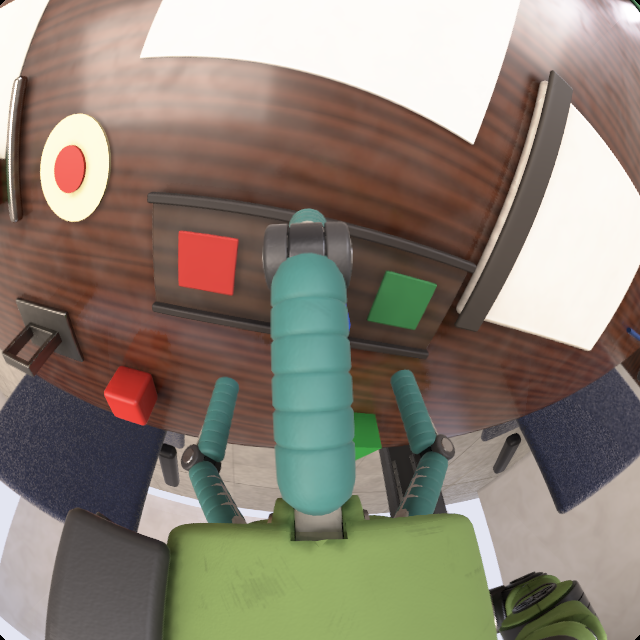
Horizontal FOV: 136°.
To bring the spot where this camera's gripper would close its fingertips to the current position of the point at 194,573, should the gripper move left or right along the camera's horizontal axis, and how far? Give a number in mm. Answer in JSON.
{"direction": "left", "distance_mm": 18}

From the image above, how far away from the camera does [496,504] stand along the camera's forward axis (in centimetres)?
257.3

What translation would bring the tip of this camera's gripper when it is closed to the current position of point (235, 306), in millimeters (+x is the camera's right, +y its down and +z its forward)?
(-66, -22, 84)

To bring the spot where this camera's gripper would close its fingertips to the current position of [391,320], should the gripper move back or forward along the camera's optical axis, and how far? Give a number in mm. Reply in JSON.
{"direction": "forward", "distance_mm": 94}

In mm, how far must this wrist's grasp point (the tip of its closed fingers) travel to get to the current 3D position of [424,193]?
140

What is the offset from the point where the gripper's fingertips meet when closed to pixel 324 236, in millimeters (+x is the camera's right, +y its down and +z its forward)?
(4, -26, -84)

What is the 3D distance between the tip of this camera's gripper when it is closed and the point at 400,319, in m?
0.119

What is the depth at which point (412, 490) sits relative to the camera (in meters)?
0.086

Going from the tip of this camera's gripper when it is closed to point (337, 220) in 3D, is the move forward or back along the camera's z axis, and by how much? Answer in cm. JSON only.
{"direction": "forward", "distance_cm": 4.4}

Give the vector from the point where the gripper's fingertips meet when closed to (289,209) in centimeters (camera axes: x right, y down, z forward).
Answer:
(-1.8, -9.0, 5.1)

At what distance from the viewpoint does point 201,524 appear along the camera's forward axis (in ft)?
0.122

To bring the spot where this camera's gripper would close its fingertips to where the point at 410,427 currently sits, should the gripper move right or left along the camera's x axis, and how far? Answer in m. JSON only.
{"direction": "right", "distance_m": 0.047}

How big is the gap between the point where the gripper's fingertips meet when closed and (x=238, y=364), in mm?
161

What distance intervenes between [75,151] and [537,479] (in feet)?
13.292

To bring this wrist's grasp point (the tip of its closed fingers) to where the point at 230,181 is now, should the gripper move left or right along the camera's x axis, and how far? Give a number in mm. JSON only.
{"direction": "left", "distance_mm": 60}

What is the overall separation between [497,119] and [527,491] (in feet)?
12.935

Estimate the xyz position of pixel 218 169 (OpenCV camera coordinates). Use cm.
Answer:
(-7.2, -10.7, 16.2)

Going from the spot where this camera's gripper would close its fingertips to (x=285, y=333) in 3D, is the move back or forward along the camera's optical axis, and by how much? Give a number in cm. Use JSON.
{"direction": "back", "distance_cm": 9.0}

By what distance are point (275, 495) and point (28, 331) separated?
2.862 m

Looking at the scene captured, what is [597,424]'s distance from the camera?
417 millimetres
